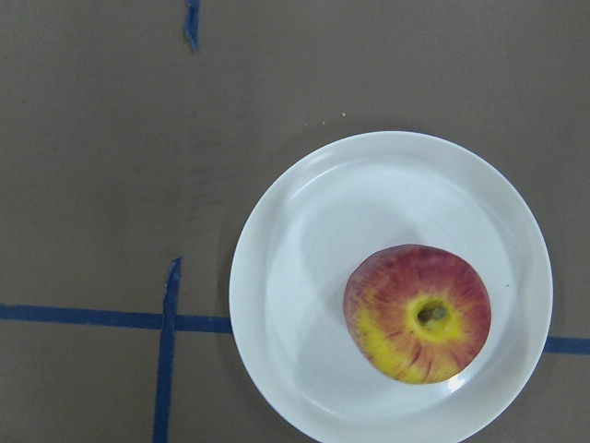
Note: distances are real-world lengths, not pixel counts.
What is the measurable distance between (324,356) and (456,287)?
0.098 metres

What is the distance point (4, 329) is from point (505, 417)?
1.029 ft

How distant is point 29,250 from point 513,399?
0.306 meters

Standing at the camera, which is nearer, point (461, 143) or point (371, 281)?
point (371, 281)

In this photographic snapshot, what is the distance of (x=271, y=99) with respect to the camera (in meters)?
0.278

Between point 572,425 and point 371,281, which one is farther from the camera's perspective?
point 572,425

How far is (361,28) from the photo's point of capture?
0.279 m

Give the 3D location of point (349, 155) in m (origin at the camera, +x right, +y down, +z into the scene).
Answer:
(0.009, -0.039, 0.266)

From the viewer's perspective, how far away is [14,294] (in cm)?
27.8

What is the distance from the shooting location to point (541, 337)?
0.862 ft

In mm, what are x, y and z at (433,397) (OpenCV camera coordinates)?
(58, 104, 266)

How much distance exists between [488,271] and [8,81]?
321 millimetres

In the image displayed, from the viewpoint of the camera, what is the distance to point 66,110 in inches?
10.99

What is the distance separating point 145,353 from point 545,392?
0.246 m

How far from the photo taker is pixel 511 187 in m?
0.261

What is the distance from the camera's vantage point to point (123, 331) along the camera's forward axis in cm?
27.6

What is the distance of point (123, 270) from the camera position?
0.906 feet

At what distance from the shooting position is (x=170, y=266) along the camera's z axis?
0.903 feet

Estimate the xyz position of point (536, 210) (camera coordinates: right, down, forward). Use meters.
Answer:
(0.124, -0.007, 0.277)

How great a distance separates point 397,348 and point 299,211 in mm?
102
